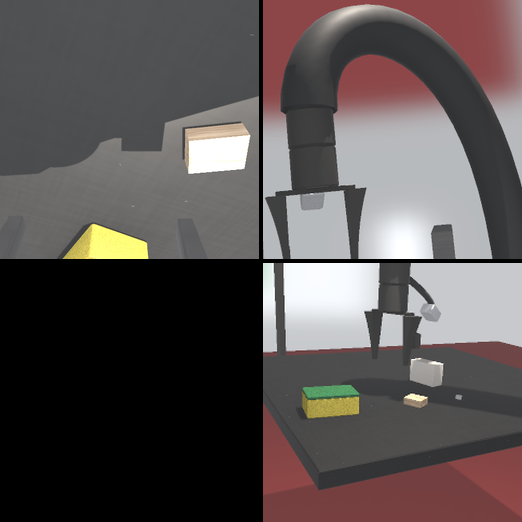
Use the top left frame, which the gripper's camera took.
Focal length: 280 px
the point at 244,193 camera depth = 24 centimetres
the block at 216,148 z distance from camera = 19 centimetres
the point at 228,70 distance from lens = 17 centimetres
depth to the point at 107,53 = 16 centimetres
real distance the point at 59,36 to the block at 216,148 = 12 centimetres
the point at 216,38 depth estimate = 16 centimetres
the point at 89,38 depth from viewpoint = 16 centimetres
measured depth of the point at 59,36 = 16 centimetres
